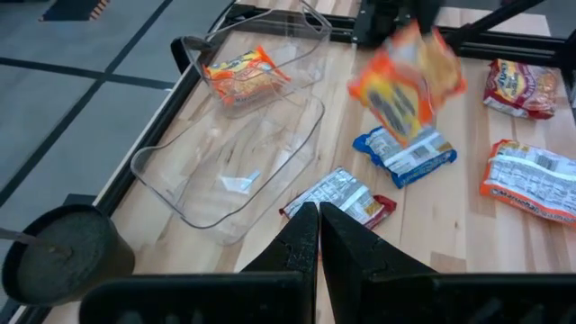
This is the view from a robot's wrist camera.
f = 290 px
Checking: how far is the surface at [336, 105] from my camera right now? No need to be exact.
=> ~599 mm
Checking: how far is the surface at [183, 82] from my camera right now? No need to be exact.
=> ~653 mm
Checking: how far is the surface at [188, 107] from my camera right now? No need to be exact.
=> ~627 mm
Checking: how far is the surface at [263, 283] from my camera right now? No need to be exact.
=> ~35 mm
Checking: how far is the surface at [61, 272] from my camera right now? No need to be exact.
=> ~356 mm
